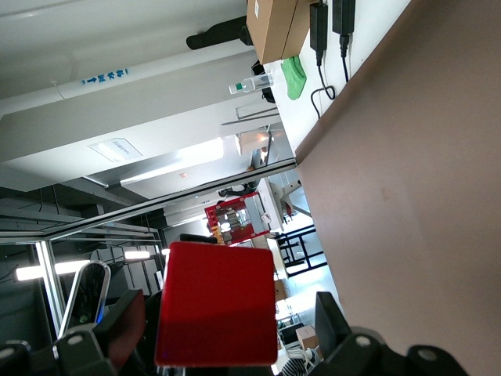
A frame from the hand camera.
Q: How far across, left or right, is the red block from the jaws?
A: 0.5 cm to the left
